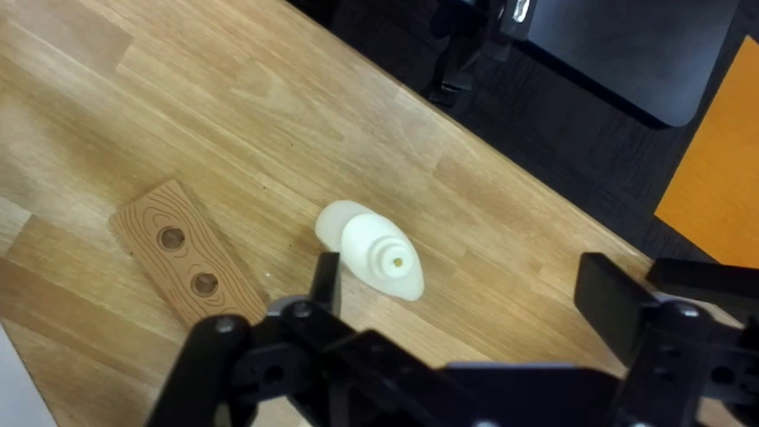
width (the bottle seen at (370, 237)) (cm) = 2.9
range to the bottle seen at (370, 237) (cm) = 18.6
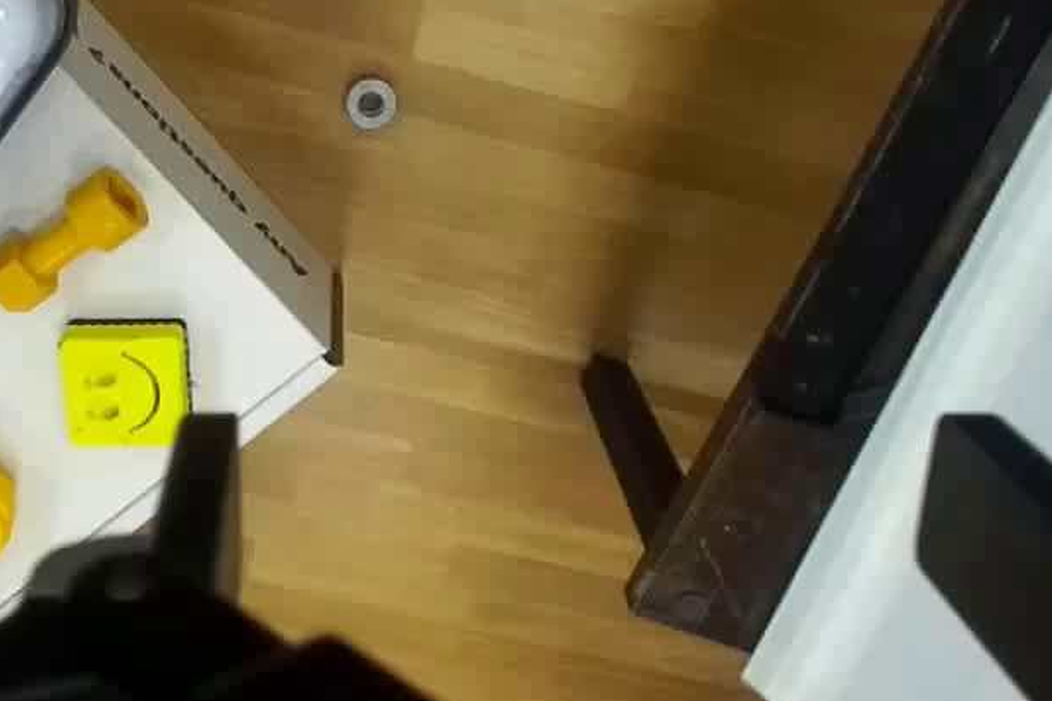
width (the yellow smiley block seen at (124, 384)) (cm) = 5.3
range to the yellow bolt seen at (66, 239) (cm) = 50.4
